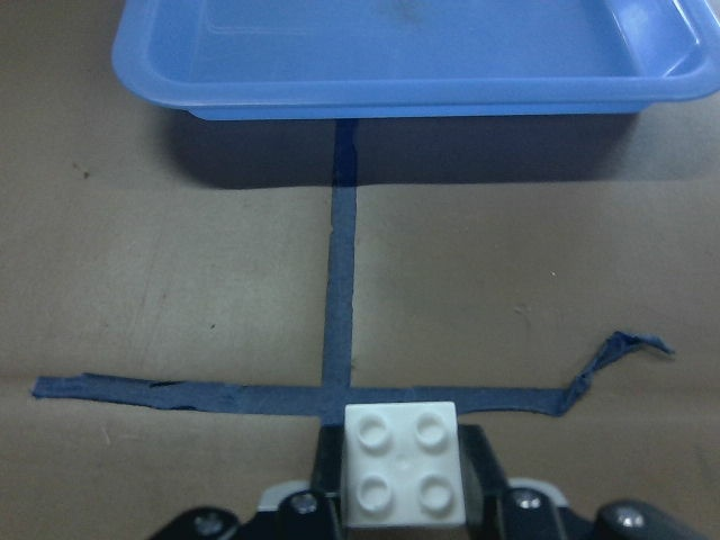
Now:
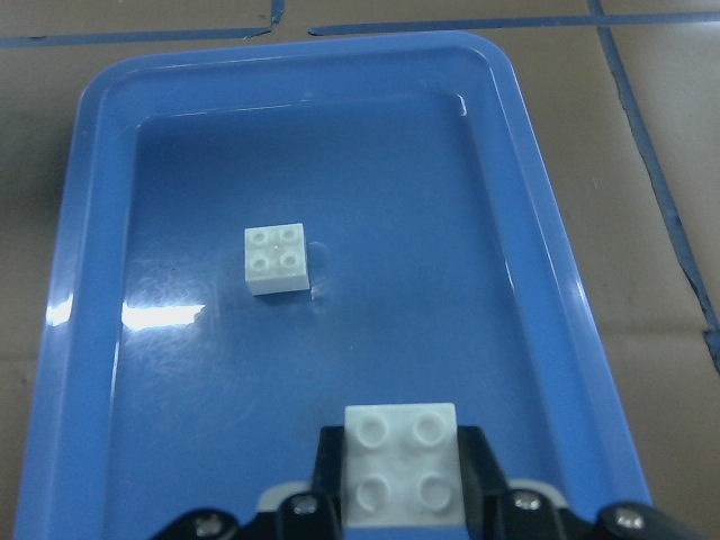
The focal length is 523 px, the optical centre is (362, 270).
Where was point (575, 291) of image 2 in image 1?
out of view
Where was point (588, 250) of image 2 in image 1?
out of view
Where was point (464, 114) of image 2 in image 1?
out of view
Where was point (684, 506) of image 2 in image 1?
out of view
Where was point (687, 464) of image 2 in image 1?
out of view
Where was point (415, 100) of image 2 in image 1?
out of view
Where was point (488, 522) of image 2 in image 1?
on the gripper
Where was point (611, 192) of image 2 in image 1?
out of view
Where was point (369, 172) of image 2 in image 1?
out of view
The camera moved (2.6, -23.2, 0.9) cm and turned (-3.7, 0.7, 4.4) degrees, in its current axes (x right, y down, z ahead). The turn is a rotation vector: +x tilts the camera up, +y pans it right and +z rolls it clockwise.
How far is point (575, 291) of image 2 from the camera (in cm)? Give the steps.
In image 1: out of view, so can't triangulate
Estimated depth ≈ 25.5 cm
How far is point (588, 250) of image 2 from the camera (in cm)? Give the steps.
In image 1: out of view, so can't triangulate
Estimated depth ≈ 30.3 cm
